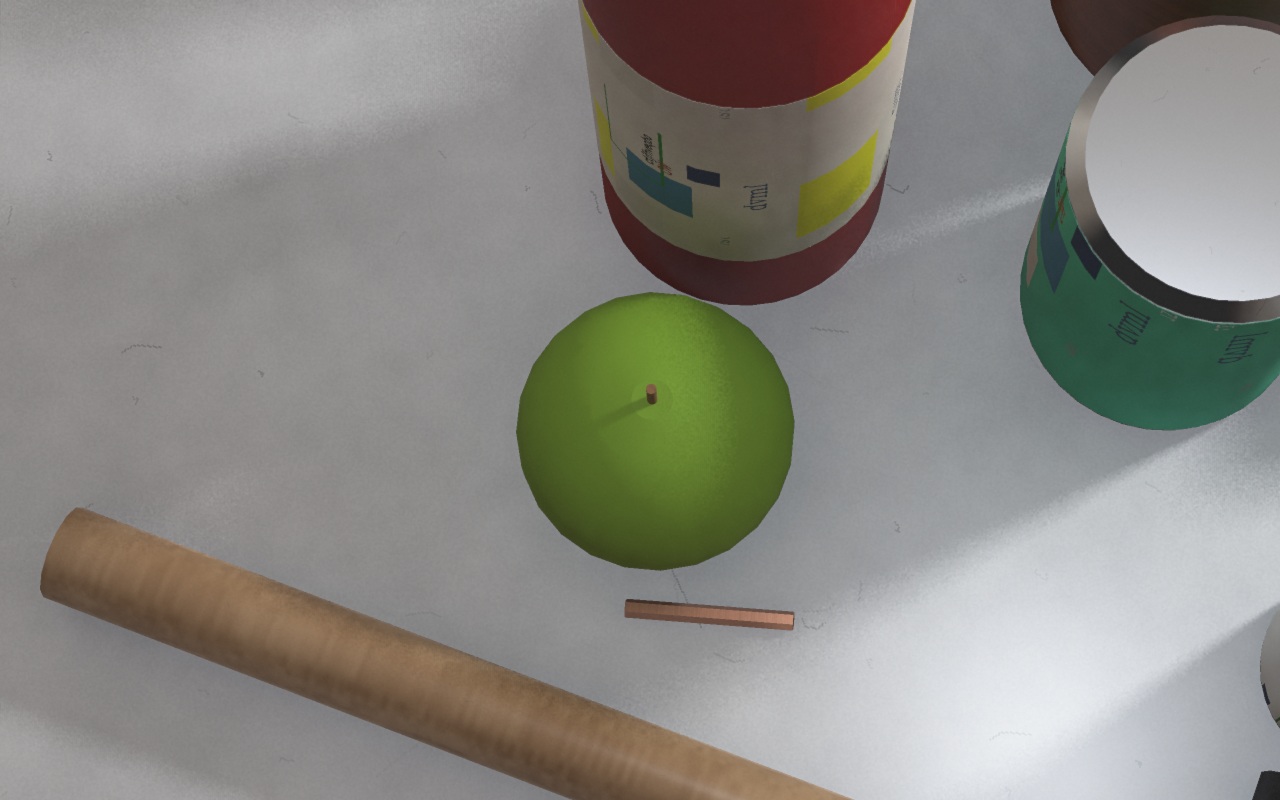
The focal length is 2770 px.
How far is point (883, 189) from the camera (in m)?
0.743
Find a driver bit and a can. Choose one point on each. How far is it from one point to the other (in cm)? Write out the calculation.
Driver bit: pixel (709, 614), depth ≈ 71.2 cm
Can: pixel (1165, 230), depth ≈ 62.3 cm
Gap across the image ≈ 13.7 cm
Depth gap = 71.2 − 62.3 = 8.9 cm
Distance = √(gap across the image² + depth gap²) = √(13.7² + 8.9²) = 16.3 cm
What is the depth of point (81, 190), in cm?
75.0
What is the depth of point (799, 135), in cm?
61.3
